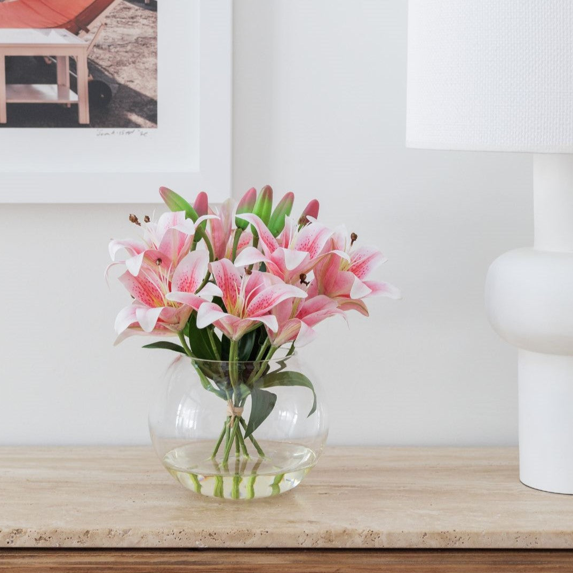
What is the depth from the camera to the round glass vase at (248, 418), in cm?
204.1
